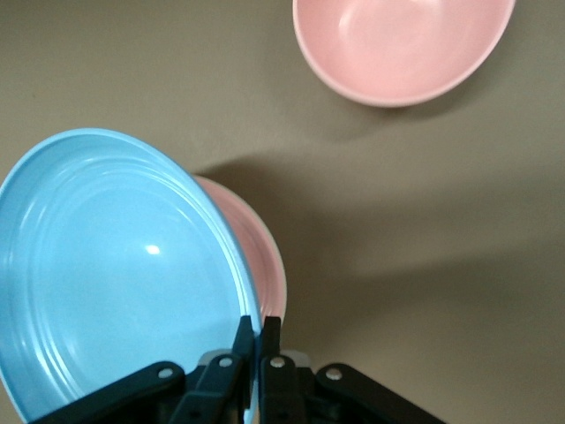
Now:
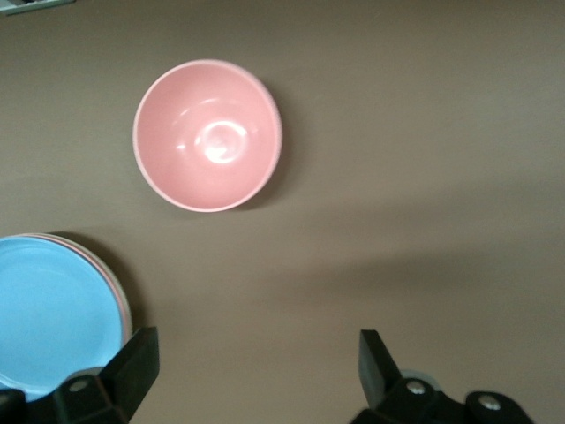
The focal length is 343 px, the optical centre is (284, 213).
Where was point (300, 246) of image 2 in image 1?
[510, 162]
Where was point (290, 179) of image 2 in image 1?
[490, 69]
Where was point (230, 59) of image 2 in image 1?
out of view
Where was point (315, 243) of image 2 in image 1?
[533, 155]
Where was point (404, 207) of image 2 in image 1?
out of view
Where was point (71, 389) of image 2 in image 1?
on the gripper
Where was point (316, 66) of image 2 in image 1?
out of view
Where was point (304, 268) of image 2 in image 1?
[516, 192]
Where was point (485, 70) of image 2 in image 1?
out of view
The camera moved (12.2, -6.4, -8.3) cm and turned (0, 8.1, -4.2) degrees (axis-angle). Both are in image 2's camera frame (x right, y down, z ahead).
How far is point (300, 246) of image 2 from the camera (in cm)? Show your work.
Same point in image 1: (510, 162)
Lens distortion: small
Corrected for the turn = (510, 162) rotated by (0, -8.1, 4.2) degrees = (449, 180)
Parallax in x = 449 - 300 = 149 px
Pixels from centre = 449 - 284 = 165 px
Depth = (focal length * move right - pixels from centre * move ahead) / parallax = (343 * 12.2 - 165 * (-8.3)) / 149 = (4184.6 - (-1369.5)) / 149 = 5554.1 / 149 = 37.3 cm
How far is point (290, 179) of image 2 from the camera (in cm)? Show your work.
Same point in image 1: (490, 69)
Lens distortion: small
Corrected for the turn = (490, 69) rotated by (0, -8.1, 4.2) degrees = (438, 92)
Parallax in x = 438 - 290 = 148 px
Pixels from centre = 438 - 284 = 154 px
Depth = (focal length * move right - pixels from centre * move ahead) / parallax = (343 * 12.2 - 154 * (-8.3)) / 148 = (4184.6 - (-1278.2)) / 148 = 5462.8 / 148 = 36.9 cm
